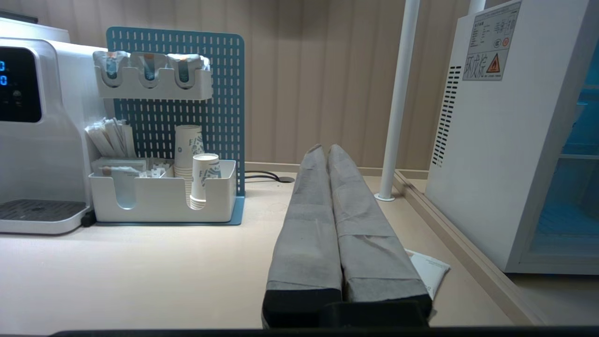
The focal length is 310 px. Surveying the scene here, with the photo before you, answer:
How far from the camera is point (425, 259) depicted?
55.7 centimetres

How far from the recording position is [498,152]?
1.776ft

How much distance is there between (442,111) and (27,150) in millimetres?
906

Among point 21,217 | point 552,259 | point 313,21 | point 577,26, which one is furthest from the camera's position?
point 313,21

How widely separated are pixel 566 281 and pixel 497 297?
174mm

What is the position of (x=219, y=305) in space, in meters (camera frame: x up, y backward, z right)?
(-0.191, -0.430, -0.112)

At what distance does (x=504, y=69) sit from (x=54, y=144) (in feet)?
2.802

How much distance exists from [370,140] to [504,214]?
53.6cm

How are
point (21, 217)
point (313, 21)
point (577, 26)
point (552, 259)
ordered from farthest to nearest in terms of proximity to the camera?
1. point (313, 21)
2. point (21, 217)
3. point (552, 259)
4. point (577, 26)

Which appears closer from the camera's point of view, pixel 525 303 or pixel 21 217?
pixel 525 303

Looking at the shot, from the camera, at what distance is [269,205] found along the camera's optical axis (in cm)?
76.9

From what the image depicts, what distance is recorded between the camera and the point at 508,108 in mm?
518

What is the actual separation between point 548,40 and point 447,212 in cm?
38.6

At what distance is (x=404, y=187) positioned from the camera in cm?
87.8

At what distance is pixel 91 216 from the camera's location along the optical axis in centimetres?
62.8

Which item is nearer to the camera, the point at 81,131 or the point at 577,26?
the point at 577,26

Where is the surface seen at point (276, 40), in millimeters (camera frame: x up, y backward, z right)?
(383, -909, -68)

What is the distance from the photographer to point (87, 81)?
60.6cm

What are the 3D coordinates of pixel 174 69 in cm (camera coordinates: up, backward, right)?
(19.4, -59.3, -24.1)

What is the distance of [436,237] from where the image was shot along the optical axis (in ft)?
2.178

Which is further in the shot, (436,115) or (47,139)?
(436,115)

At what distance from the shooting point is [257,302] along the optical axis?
44.0cm

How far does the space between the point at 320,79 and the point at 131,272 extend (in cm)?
72.1
